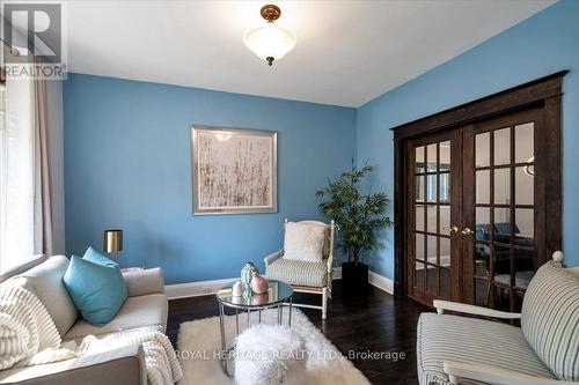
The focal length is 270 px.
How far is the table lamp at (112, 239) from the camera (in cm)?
269.7
